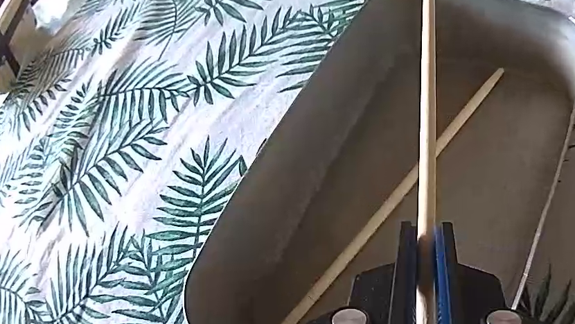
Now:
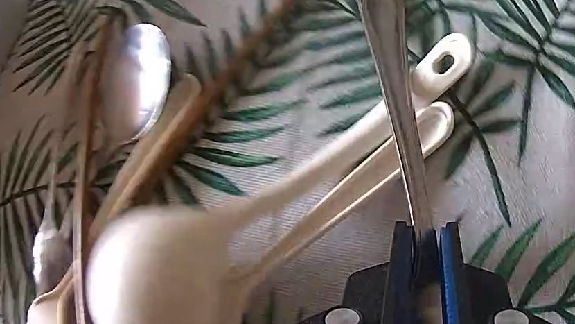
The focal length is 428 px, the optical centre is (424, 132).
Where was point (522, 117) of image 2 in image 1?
out of view
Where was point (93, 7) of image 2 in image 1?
out of view
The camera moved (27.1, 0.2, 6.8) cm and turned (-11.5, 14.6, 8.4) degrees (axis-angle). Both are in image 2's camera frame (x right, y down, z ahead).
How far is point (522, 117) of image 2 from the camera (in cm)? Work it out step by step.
Same point in image 1: out of view, so can't triangulate
Depth: about 15.9 cm
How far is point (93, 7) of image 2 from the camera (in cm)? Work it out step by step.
Same point in image 1: out of view, so can't triangulate
Depth: about 17.7 cm
